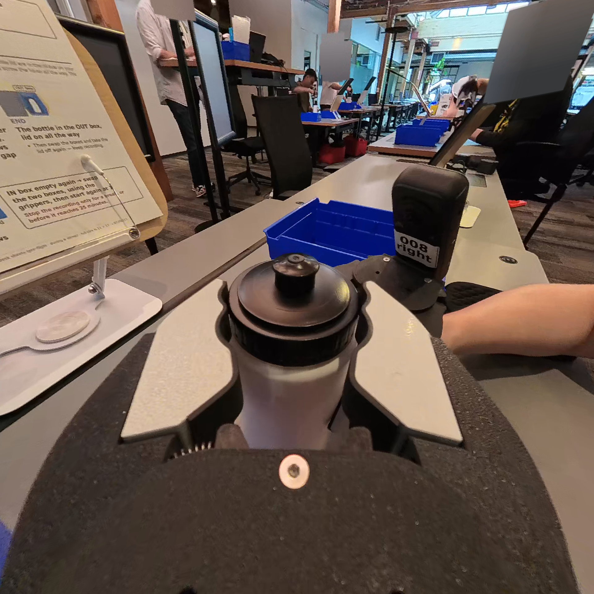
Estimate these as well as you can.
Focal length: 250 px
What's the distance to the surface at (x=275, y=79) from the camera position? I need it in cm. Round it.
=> Its depth is about 234 centimetres.
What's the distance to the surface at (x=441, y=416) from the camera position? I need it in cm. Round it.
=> Its depth is about 6 centimetres.
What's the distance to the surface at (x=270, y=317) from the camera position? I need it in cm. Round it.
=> Its depth is about 11 centimetres.
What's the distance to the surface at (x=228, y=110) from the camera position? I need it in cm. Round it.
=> Its depth is about 92 centimetres.
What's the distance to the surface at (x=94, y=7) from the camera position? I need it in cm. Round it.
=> Its depth is about 189 centimetres.
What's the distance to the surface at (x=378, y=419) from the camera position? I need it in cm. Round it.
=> Its depth is about 7 centimetres.
